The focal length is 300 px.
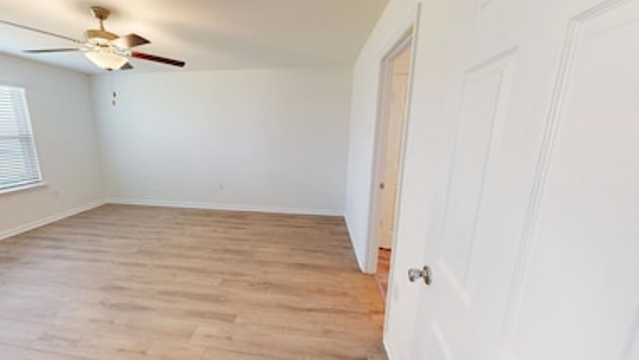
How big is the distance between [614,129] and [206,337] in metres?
2.20

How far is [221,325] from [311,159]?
270 cm

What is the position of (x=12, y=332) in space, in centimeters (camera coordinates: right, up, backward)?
(-214, -104, -184)

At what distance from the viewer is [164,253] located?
3.03 meters

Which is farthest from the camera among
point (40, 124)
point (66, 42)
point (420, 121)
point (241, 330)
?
point (40, 124)

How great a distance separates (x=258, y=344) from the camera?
193 cm

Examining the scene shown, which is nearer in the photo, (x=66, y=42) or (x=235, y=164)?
(x=66, y=42)

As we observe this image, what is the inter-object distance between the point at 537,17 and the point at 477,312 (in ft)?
2.16

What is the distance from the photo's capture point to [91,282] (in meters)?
2.45

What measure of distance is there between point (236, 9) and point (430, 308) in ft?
7.09

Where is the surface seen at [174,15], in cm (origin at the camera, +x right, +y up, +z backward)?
(-114, 125, -214)

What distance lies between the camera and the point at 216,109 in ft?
14.0

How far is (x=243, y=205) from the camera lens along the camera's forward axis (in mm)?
4563

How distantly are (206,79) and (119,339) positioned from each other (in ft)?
11.3

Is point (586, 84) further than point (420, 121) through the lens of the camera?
No

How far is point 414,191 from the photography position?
1.61 m

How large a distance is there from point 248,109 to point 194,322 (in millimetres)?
2992

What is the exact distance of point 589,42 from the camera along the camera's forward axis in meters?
0.51

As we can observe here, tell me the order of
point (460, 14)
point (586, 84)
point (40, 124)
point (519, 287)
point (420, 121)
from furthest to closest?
1. point (40, 124)
2. point (420, 121)
3. point (460, 14)
4. point (519, 287)
5. point (586, 84)

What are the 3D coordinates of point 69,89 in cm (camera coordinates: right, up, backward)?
(-374, 133, -394)

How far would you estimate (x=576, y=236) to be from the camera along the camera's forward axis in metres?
0.53

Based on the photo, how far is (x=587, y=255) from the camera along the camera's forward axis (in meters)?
0.51

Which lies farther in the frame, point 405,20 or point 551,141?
point 405,20
